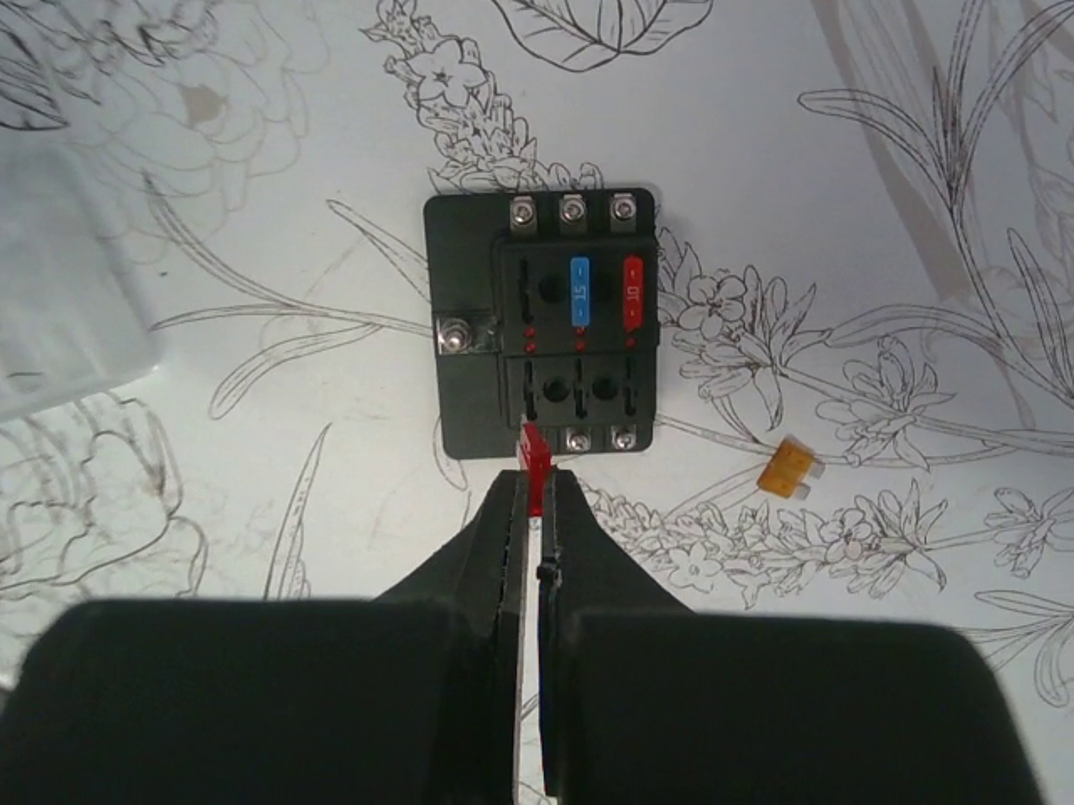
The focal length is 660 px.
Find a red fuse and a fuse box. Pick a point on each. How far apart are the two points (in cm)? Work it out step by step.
Red fuse: at (534, 455), depth ≈ 14.0 cm
Fuse box: at (546, 327), depth ≈ 19.4 cm
Offset in the image plane ≈ 3.4 cm
Depth offset = 19.4 − 14.0 = 5.4 cm
Straight-line distance = √(offset in the image plane² + depth offset²) = √(3.4² + 5.4²) = 6.4 cm
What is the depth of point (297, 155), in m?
0.198
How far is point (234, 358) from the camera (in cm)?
21.5
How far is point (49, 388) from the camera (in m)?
0.201
